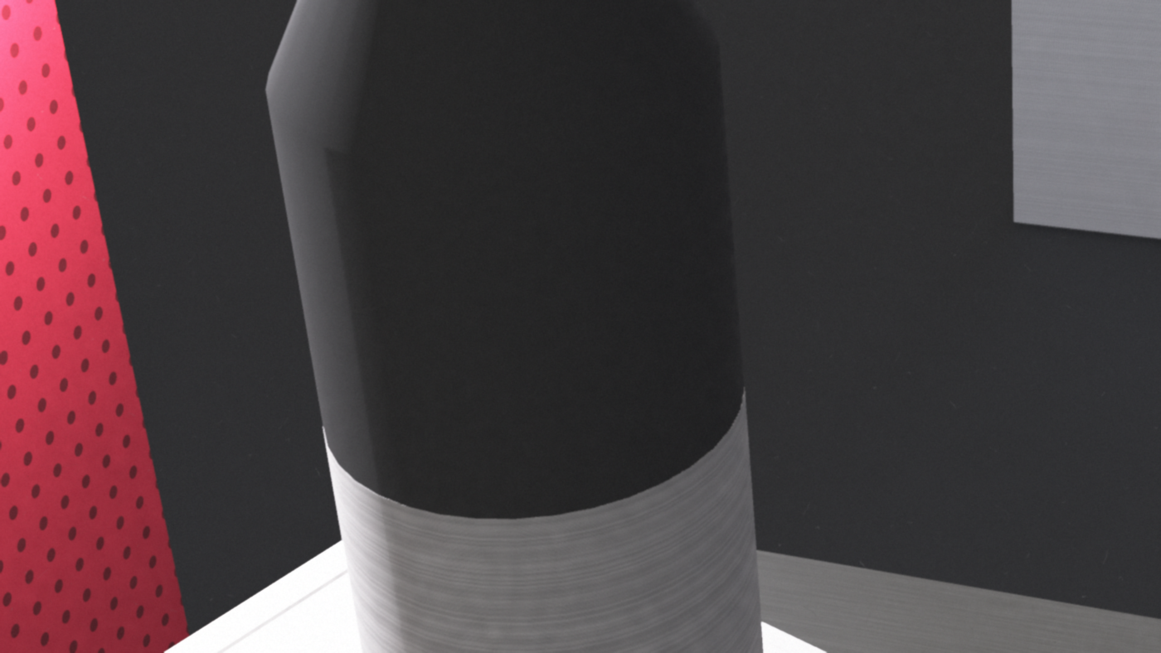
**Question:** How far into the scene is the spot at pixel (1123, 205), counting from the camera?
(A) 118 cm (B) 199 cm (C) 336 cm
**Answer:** C

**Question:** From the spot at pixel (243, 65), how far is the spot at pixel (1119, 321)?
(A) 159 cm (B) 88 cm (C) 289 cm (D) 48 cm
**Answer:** A

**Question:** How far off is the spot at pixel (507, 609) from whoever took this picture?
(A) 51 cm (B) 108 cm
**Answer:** A

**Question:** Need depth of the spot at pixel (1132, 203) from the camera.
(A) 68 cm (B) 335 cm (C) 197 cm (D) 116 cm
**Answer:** B

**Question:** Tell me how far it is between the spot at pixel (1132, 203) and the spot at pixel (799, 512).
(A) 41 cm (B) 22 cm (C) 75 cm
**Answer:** C

